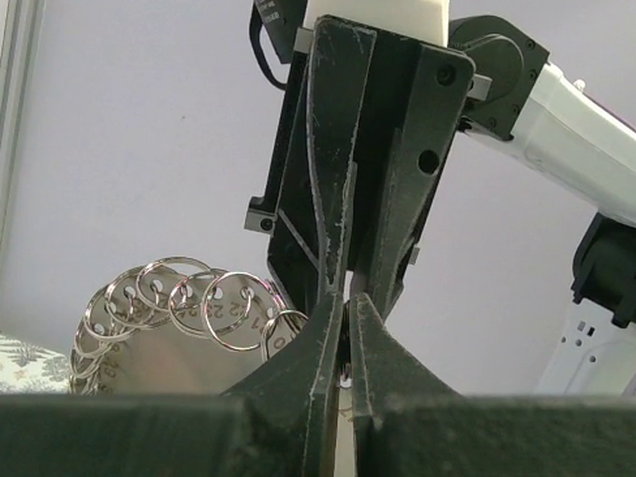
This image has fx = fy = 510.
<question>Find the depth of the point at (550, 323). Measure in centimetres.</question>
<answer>74.0 cm.</answer>
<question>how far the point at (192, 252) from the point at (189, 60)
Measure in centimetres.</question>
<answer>Roughly 28.2 cm.</answer>
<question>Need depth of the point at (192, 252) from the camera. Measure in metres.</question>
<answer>Somewhere near 0.795 m.</answer>
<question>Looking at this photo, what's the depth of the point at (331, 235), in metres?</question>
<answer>Close to 0.167 m.</answer>
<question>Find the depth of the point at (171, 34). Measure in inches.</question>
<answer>It's 29.1 in away.</answer>
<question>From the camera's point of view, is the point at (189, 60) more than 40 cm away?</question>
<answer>Yes.</answer>
